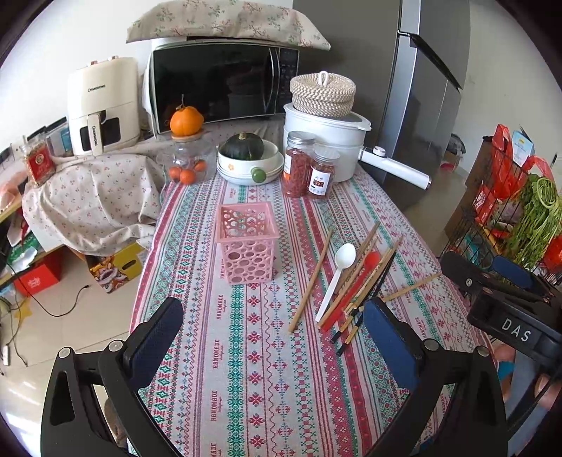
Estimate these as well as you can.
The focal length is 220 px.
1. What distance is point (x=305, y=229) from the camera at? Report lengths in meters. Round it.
Around 0.43 m
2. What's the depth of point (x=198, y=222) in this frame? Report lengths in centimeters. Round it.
Around 42 cm
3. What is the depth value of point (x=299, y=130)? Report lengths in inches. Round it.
Around 19 in
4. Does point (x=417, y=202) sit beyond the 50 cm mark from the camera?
Yes
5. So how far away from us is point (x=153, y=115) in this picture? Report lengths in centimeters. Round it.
Around 44 cm
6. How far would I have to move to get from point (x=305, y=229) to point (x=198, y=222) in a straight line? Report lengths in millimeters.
Around 216 mm
